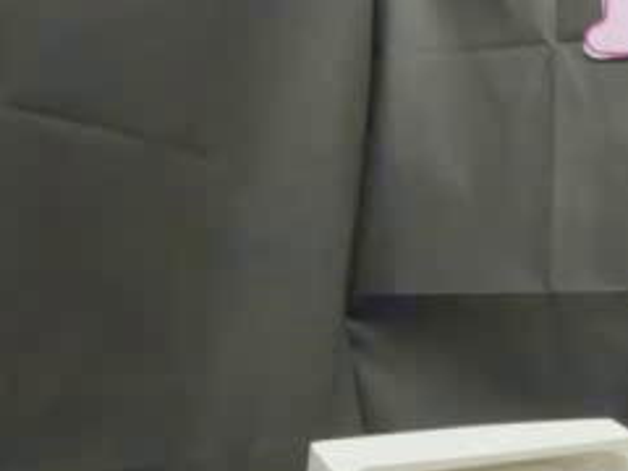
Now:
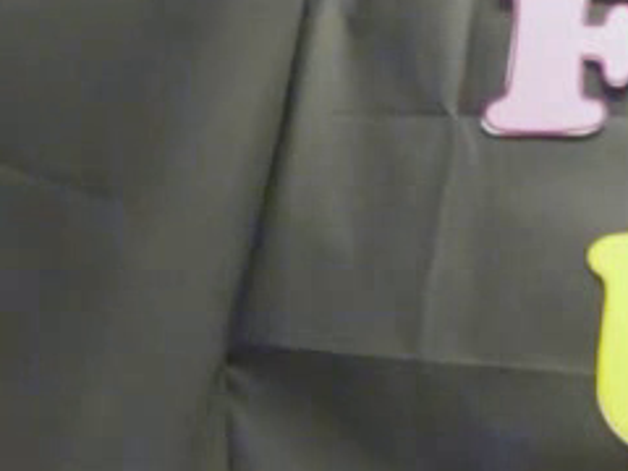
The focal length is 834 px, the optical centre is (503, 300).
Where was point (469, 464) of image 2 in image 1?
[617, 395]
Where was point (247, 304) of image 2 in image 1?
[361, 253]
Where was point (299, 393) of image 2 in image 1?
[428, 340]
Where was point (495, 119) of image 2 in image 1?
[597, 43]
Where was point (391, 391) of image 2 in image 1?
[524, 328]
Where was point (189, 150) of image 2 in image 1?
[283, 100]
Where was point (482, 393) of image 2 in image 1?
[619, 321]
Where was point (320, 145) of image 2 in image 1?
[413, 86]
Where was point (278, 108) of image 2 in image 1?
[362, 53]
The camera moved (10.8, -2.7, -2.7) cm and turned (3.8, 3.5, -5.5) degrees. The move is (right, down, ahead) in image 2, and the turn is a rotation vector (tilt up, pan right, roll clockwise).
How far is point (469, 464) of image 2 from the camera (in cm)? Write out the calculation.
Match in image 1: (617, 395)
Lens distortion: too large to triangulate
Estimated depth ~ 102.8 cm
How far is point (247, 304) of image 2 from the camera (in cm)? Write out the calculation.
Match in image 1: (361, 253)
Lens distortion: too large to triangulate
Estimated depth ~ 118.8 cm
